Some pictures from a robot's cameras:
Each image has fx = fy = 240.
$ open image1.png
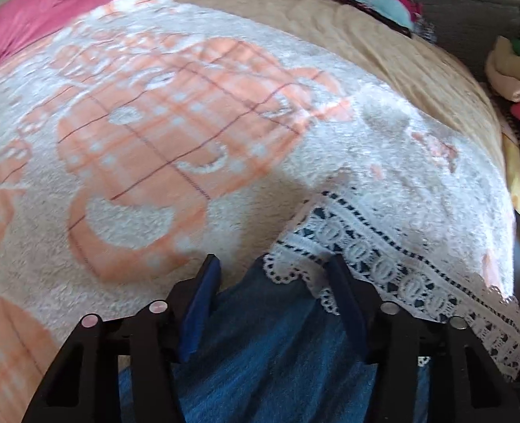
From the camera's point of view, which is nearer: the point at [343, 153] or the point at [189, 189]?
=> the point at [189, 189]
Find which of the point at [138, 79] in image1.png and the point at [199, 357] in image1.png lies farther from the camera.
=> the point at [138, 79] in image1.png
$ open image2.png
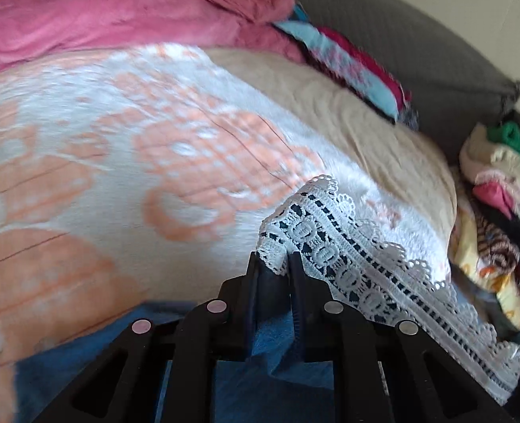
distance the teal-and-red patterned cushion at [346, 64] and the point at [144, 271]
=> 97 cm
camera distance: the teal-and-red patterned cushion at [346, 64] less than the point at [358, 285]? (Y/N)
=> N
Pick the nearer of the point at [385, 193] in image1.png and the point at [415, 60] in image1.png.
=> the point at [385, 193] in image1.png
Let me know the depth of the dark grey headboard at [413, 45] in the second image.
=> 84 cm
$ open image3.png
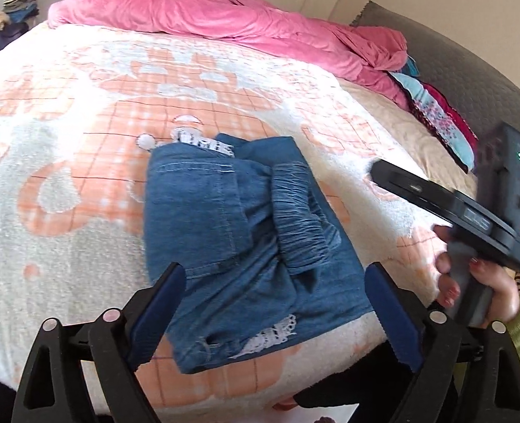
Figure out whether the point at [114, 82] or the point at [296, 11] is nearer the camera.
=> the point at [114, 82]
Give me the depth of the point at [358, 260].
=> 24 cm
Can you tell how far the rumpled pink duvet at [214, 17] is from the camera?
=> 61 cm
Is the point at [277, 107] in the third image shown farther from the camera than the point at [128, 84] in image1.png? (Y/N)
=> Y
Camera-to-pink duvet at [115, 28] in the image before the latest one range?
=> 40 cm
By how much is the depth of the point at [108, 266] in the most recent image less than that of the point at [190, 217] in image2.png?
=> 5 cm
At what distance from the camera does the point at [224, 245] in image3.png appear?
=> 16 cm
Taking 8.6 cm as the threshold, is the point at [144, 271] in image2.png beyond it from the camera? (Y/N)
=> Y
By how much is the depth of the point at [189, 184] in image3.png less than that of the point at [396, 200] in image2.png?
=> 18 cm
